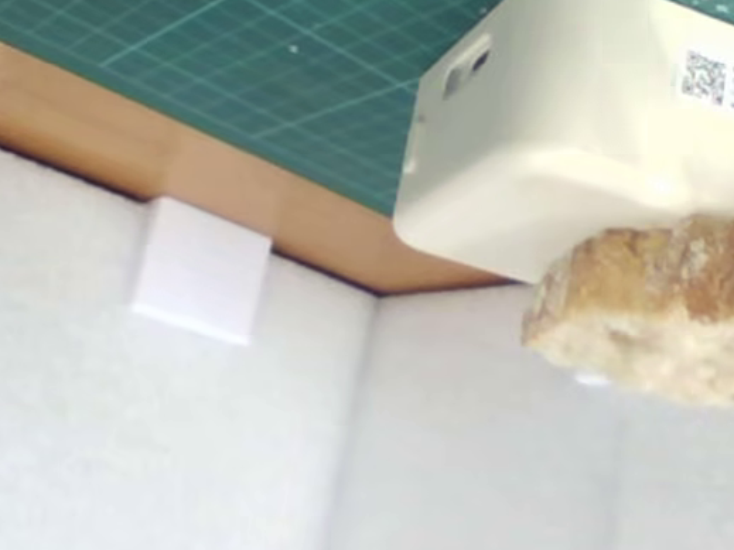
[INFO] measured depth of the cream-white box at (x=632, y=113): 286 mm.
[INFO] the point at (x=173, y=239) depth value: 601 mm.
[INFO] the point at (x=488, y=338) camera depth: 616 mm.
[INFO] the point at (x=198, y=457) distance from lens: 613 mm.
